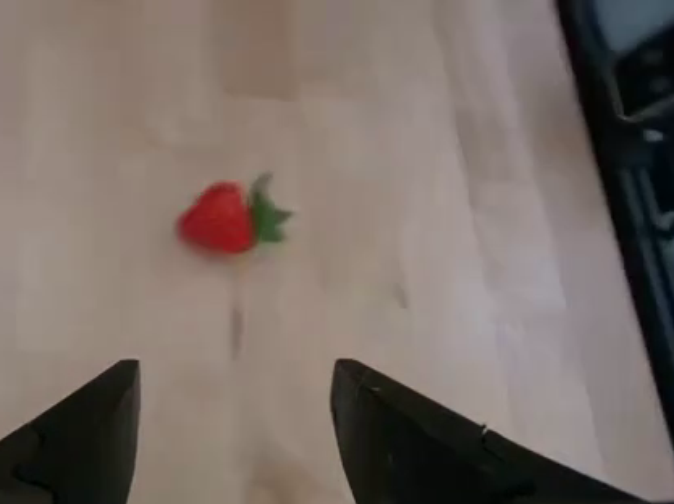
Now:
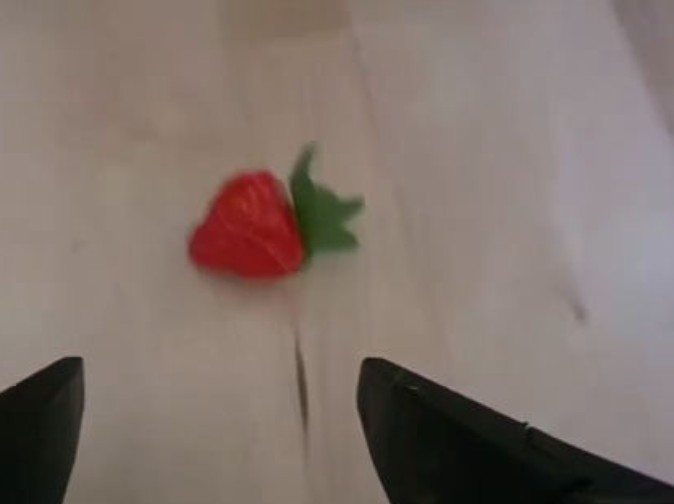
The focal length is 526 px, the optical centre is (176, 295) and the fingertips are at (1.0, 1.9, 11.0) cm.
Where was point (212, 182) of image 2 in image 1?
[199, 184]
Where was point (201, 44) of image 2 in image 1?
[199, 83]
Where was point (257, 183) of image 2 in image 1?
[231, 191]
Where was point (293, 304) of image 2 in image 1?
[238, 273]
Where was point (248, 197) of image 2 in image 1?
[223, 200]
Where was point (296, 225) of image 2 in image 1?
[250, 222]
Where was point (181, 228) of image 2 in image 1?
[173, 212]
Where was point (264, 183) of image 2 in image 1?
[235, 192]
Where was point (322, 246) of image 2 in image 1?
[263, 237]
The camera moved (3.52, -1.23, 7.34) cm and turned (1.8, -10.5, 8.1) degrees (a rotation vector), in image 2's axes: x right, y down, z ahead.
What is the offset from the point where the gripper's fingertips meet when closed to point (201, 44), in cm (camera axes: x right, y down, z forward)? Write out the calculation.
Match in image 1: (199, 83)
Lens distortion: small
With the camera's turn undone = (199, 83) rotated by (-1.8, 10.5, -8.1) degrees = (267, 90)
Shift in x = 267 - 201 = 66 px
Pixels from centre = 267 - 176 = 91 px
Depth = (focal length * move right - pixels from centre * move ahead) / shift = (526 * 3.52 - 91 * 7.34) / 66 = (1851.52 - 667.94) / 66 = 1183.58 / 66 = 17.9 cm
Right of the camera = (x - centre x) * depth / focal length = (201 - 176) * 17.9 / 526 = 0.9 cm
Down from the camera = (y - centre y) * depth / focal length = (44 - 295) * 17.9 / 526 = -8.5 cm
From the fingertips = (right, down, depth) - fingertips = (0.9, -8.5, 17.9) - (1.0, 1.9, 11.0) = (-0.1, -10.4, 6.9) cm
If I closed now, would that point be between the fingertips? no
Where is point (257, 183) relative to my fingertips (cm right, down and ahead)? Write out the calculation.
Match in image 1: (231, 191)
Lens distortion: small
With the camera's turn undone = (231, 191) rotated by (-1.8, 10.5, -8.1) degrees = (316, 191)
Shift in x = 316 - 257 = 59 px
Pixels from centre = 316 - 176 = 140 px
Depth = (focal length * move right - pixels from centre * move ahead) / shift = (526 * 3.52 - 140 * 7.34) / 59 = (1851.52 - 1027.6) / 59 = 823.92 / 59 = 14.0 cm
Right of the camera = (x - centre x) * depth / focal length = (257 - 176) * 14.0 / 526 = 2.2 cm
Down from the camera = (y - centre y) * depth / focal length = (183 - 295) * 14.0 / 526 = -3.0 cm
From the fingertips = (right, down, depth) - fingertips = (2.2, -3.0, 14.0) - (1.0, 1.9, 11.0) = (1.2, -4.9, 3.0) cm
If I closed now, would that point be between the fingertips? no
